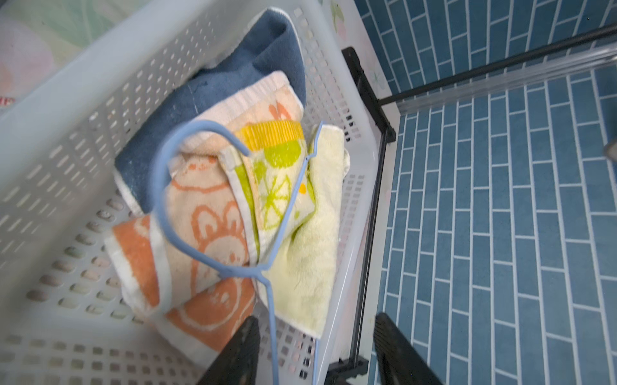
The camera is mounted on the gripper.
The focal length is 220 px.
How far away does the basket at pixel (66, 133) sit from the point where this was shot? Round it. Roughly 9 cm.
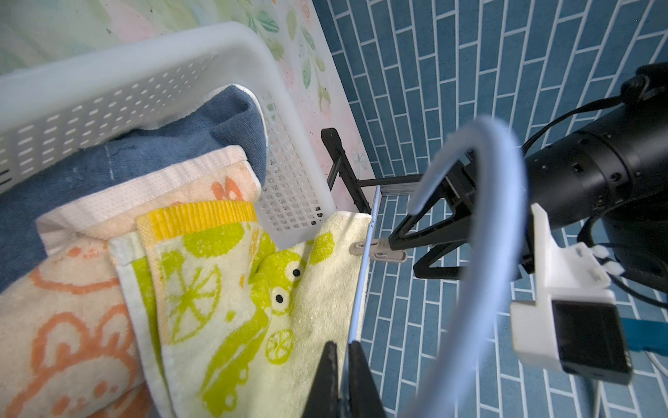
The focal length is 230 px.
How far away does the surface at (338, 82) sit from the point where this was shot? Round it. Roughly 56 cm.
